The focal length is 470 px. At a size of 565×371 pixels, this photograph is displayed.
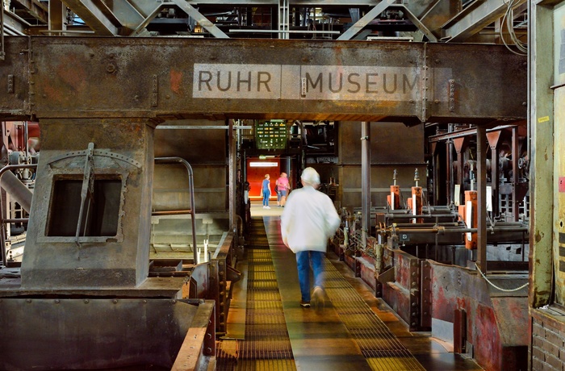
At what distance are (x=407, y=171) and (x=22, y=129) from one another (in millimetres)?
11609

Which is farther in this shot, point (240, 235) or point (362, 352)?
point (240, 235)

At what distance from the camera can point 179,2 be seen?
503cm

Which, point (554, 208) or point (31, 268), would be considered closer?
point (554, 208)

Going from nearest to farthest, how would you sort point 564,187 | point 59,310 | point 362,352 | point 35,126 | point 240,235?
point 564,187, point 59,310, point 362,352, point 240,235, point 35,126

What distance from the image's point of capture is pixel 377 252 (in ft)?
25.4

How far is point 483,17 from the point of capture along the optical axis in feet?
15.3

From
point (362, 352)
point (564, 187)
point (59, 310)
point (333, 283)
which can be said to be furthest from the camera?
point (333, 283)

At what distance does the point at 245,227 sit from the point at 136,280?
10.9m

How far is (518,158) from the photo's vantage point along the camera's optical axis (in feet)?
42.4

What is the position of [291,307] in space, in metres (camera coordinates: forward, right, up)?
(6.82, 0.13, -1.77)

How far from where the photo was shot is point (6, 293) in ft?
13.9

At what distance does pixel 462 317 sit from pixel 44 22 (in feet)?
36.0

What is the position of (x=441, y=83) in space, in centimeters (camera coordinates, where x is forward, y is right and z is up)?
(484, 163, 105)

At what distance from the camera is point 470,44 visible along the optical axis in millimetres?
4816

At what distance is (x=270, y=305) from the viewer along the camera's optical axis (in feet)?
23.6

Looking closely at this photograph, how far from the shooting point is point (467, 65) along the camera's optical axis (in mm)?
4836

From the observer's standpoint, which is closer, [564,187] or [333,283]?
[564,187]

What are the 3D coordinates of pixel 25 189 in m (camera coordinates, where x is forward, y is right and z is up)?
(5.79, -3.17, -0.05)

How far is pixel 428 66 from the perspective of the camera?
4.82 m

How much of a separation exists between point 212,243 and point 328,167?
6.40m

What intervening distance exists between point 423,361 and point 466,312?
0.75 m

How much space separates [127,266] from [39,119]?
1.70 metres
